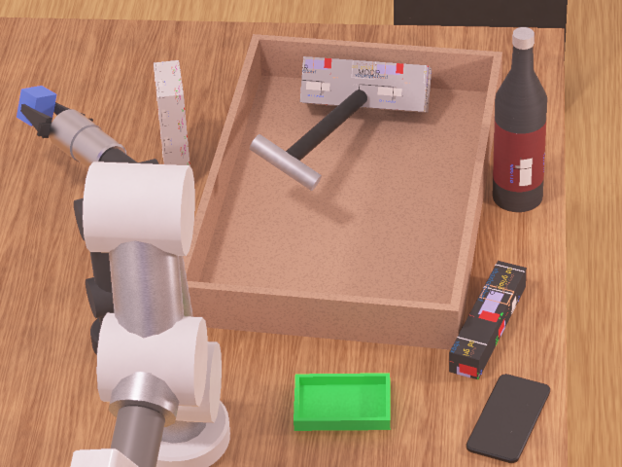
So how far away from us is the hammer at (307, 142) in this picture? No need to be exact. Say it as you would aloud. Three hundred twenty-two centimetres
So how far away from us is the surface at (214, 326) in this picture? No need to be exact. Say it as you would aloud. Three hundred ten centimetres
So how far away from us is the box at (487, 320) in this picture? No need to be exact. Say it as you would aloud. Three hundred four centimetres
